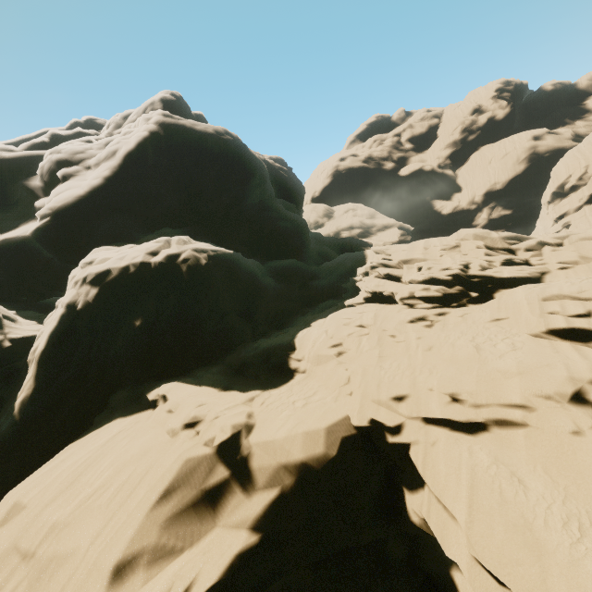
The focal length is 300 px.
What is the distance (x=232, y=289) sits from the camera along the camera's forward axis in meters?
17.9

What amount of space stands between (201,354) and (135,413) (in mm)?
3830

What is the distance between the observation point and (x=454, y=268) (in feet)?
46.7

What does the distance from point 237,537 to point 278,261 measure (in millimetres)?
19475

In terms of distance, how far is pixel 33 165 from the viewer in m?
31.1

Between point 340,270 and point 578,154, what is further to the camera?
point 578,154

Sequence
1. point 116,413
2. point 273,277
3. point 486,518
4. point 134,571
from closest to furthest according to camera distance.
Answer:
point 486,518
point 134,571
point 116,413
point 273,277

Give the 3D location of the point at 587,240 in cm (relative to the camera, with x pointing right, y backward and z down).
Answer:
(1364, -1384, -257)

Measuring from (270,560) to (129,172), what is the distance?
28451 mm

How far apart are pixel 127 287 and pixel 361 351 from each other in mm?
11700

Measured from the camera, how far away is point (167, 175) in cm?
2708

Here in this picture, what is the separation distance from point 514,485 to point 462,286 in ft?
32.0

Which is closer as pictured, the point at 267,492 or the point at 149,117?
the point at 267,492

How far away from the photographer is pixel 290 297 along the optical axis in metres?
23.0

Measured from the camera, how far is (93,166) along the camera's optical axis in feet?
86.4

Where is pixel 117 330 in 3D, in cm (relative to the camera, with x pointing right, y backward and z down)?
(-816, -1356, 159)

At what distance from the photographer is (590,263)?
12.8 meters

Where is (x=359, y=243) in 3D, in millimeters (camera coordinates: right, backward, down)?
(9365, -43750, -7725)

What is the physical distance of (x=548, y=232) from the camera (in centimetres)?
6266

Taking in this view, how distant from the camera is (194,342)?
46.9ft

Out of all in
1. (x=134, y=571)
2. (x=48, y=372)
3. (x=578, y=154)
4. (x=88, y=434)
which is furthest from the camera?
(x=578, y=154)

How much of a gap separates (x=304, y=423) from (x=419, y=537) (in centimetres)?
417
